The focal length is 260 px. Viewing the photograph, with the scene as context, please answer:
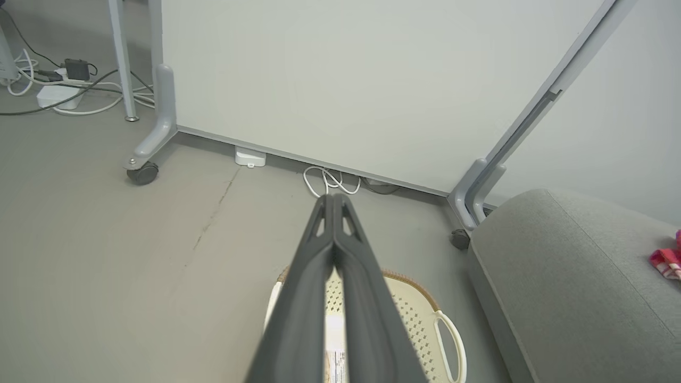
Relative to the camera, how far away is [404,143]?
797mm

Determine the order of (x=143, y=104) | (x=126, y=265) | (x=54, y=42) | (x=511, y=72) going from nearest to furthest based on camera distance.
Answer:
(x=126, y=265) → (x=511, y=72) → (x=143, y=104) → (x=54, y=42)

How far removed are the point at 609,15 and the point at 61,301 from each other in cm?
128.2

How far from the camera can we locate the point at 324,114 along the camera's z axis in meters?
0.730

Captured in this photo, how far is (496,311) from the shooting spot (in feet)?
1.839

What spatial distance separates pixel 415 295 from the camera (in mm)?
480

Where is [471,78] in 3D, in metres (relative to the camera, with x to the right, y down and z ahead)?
(0.344, -0.276, 0.676)

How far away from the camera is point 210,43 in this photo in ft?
2.000

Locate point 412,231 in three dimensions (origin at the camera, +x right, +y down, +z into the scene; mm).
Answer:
(228, 152, 829)

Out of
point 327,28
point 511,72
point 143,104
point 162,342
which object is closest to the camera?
point 162,342

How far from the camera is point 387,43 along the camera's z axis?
619 mm

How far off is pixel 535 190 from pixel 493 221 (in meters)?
0.116

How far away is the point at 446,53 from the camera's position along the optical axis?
0.636 metres

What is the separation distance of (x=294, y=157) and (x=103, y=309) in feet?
1.836

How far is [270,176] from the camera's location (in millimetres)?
812

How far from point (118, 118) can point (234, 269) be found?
25.93 inches

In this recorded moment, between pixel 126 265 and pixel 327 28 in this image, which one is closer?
pixel 126 265

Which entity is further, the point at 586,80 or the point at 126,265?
the point at 586,80

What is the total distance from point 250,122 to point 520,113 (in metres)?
0.774

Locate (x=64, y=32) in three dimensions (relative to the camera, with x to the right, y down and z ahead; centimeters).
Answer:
(-128.2, -70.0, 111.6)

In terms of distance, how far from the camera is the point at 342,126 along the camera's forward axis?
0.755 m

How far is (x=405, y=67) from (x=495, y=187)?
0.560m

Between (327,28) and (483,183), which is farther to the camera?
(483,183)
